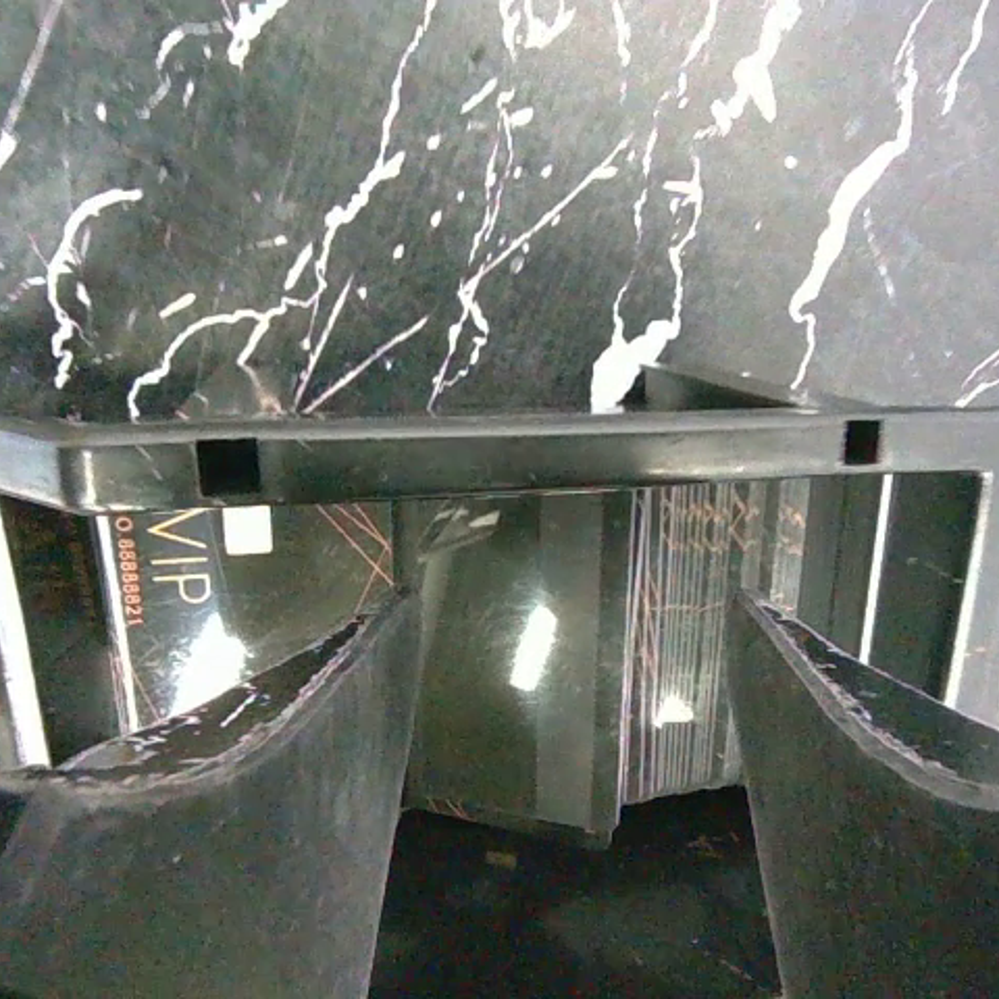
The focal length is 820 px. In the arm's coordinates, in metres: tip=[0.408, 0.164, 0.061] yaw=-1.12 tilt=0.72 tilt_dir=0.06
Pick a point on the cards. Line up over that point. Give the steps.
Cards: pixel (535, 625)
Spot straight below the gripper: (546, 584)
Gap right in the image ≈ -0.002 m
Gap up in the image ≈ -0.010 m
Image right, in the arm's axes = (cos(yaw), sin(yaw)) = (cos(-1.12), sin(-1.12)) = (0.436, -0.900)
Image up, in the arm's axes = (-sin(yaw), cos(yaw)) = (0.900, 0.436)
Move = gap right × image right + gap up × image up = -0.002 × (0.436, -0.900) + (-0.010) × (0.900, 0.436) = (-0.010, -0.003) m
Target = tip + move = (0.408, 0.164) + (-0.010, -0.003) = (0.398, 0.161) m
Distance to move = √((-0.010)² + (-0.003)²) = 0.010 m
Lined up before the move (within 0.02 m)? 0.010 < 0.02, so yes
